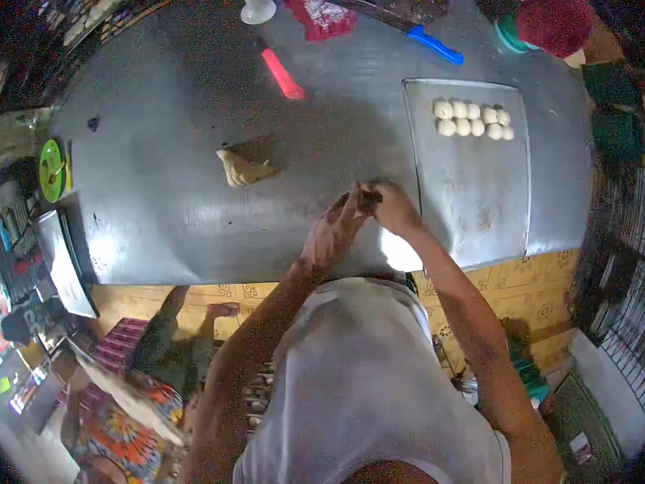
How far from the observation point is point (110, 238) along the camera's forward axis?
550 mm

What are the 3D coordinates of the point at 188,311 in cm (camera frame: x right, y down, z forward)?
(-97.0, 50.2, 156.3)

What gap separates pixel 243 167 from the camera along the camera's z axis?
0.45 meters

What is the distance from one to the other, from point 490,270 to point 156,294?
226.6 cm

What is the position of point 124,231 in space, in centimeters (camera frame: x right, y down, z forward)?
(-56.7, -3.1, 54.1)

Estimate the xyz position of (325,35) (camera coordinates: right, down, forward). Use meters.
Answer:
(0.007, -0.419, 0.372)

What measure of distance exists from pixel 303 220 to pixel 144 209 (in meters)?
0.42

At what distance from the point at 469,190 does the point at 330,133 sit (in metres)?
0.33

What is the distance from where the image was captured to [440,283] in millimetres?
378

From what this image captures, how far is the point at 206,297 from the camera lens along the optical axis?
1569 millimetres

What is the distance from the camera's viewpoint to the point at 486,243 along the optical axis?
51.3 cm

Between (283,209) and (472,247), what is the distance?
0.45 metres

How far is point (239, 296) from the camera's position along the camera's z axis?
1474mm

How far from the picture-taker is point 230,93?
1.378ft

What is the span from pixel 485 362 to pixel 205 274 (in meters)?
0.65

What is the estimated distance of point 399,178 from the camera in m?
0.48

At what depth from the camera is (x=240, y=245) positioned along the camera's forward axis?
544 mm

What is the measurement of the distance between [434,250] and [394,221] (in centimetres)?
8.3

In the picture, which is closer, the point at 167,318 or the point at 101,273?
the point at 101,273
